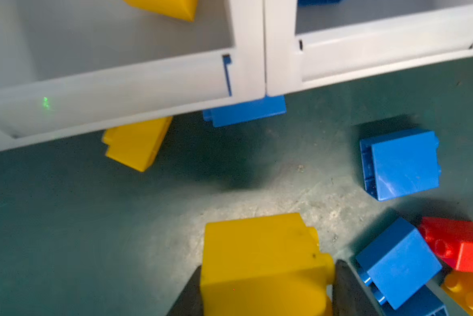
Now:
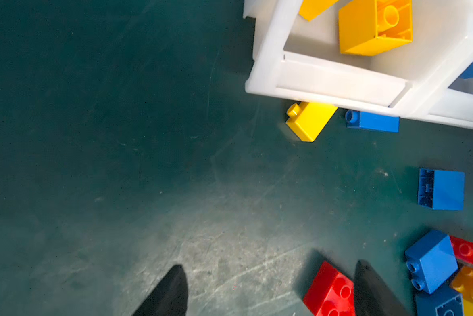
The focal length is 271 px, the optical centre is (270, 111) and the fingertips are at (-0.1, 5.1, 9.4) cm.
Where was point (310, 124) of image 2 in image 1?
[130, 152]
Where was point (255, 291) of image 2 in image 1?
out of view
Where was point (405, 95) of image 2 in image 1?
[230, 76]
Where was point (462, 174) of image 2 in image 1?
[430, 135]
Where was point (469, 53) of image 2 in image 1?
out of view
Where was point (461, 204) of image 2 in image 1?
[436, 179]
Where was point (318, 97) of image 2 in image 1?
[101, 124]
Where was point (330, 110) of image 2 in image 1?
[158, 123]
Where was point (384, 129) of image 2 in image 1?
[260, 116]
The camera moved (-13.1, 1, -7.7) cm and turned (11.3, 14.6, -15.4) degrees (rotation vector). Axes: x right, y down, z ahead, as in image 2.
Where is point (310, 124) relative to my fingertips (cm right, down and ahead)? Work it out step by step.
In image 1: (130, 152)
Lens distortion: small
Without the rotation = (130, 152) rotated by (-11.3, -14.6, 15.4) degrees = (2, 163)
Parallax in x = 2 - 310 = -308 px
Pixels from centre = 2 - 270 = -268 px
Depth = (focal length * move right - pixels from centre * move ahead) / parallax = (271 * (-13.1) - (-268) * (-7.7)) / (-308) = (-3550.1 - 2063.6) / (-308) = -5613.7 / (-308) = 18.2 cm
Right of the camera = (x - centre x) * depth / focal length = (310 - 270) * 18.2 / 271 = 2.7 cm
Down from the camera = (y - centre y) * depth / focal length = (124 - 111) * 18.2 / 271 = 0.9 cm
Offset = (right, down, depth) - fingertips = (2.7, 0.9, 18.2) - (-0.1, 5.1, 9.4) = (2.8, -4.2, 8.8) cm
Between the fingers? no
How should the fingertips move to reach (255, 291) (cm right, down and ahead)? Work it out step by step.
In image 1: out of view, so can't triangulate
Depth by eye ≈ 18.2 cm
Right of the camera ≈ -1.0 cm
Down from the camera ≈ 11.2 cm
Offset = (right, down, depth) - fingertips = (-1.0, 11.2, 18.2) - (-0.1, 5.1, 9.4) = (-0.9, 6.1, 8.8) cm
Between the fingers? no
